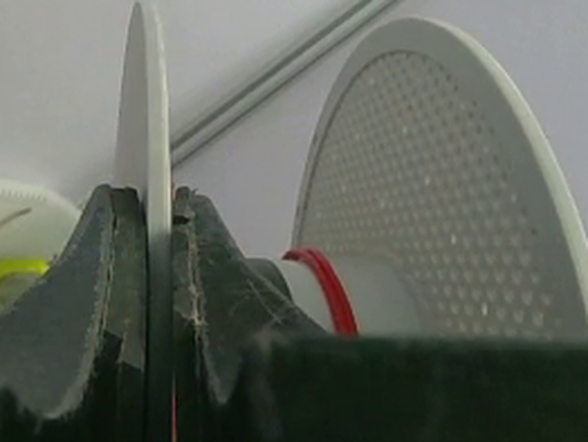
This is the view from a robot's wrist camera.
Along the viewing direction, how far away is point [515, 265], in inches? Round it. About 6 inches.
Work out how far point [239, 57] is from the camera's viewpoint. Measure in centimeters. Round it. Estimated at 100 centimeters.
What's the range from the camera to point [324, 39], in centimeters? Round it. Its depth is about 102 centimeters.
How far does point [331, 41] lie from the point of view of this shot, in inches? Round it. That's 40 inches.
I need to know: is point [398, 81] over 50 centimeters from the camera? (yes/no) No
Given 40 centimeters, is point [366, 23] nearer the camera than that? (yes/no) No
